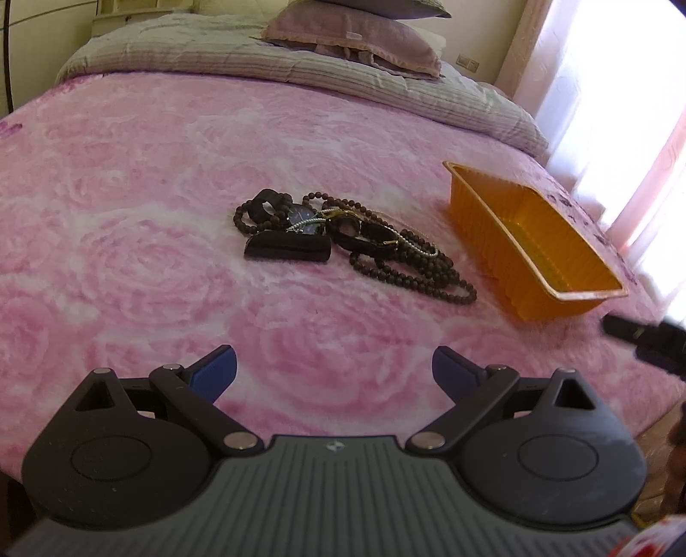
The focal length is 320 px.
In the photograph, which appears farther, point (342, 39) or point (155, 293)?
point (342, 39)

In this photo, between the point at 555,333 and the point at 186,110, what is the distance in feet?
2.103

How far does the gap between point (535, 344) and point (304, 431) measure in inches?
9.69

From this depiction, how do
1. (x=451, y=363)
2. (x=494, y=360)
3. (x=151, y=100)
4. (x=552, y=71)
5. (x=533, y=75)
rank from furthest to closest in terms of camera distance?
(x=533, y=75)
(x=552, y=71)
(x=151, y=100)
(x=494, y=360)
(x=451, y=363)

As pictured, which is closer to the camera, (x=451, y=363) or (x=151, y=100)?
(x=451, y=363)

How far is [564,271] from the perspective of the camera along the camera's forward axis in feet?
1.284

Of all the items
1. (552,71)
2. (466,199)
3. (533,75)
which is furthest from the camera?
(533,75)

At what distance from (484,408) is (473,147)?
0.816 meters

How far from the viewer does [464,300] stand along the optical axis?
11.69 inches

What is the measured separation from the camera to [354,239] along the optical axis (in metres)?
0.300

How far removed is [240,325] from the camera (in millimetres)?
212

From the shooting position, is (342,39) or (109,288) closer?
(109,288)

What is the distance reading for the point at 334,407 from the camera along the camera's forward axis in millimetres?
186

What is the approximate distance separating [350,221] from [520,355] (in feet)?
0.707

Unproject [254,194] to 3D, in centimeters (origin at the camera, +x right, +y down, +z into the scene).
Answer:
(-8.9, -8.5, 34.3)

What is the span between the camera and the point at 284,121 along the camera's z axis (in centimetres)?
51.6

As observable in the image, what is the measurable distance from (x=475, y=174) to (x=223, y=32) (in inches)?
30.11

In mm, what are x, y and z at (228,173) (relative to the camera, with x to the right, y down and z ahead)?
(-128, -117, 358)

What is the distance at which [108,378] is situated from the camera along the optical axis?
0.077 metres

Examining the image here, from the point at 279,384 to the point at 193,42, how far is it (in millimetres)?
809

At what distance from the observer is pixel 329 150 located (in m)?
0.478

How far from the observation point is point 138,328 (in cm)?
18.4

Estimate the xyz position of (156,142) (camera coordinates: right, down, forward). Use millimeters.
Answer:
(-249, -178, 370)
